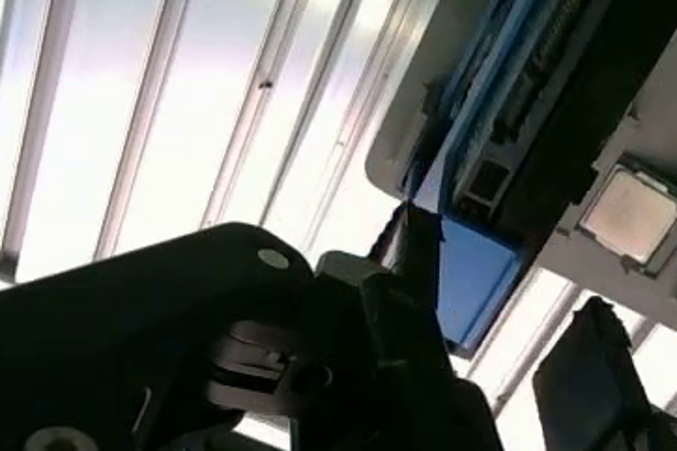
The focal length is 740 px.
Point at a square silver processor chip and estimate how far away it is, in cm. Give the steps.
Position in the image: (633, 210)
Endpoints: (610, 250), (653, 180)
Apparent size = sqrt((653 - 610)^2 + (250 - 180)^2) = 82 px
Real size: about 3.3 cm
Distance from the camera = focal length * real size / apparent size = 740 * 3.3 / 82 = 29.8 cm
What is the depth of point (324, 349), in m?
0.109
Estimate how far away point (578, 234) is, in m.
0.316
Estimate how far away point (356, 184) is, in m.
0.319
